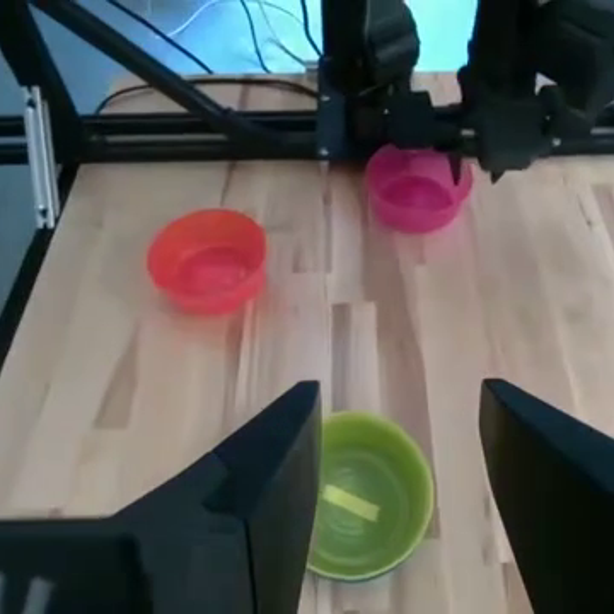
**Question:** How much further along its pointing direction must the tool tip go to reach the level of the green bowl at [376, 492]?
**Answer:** Approximately 10 inches.

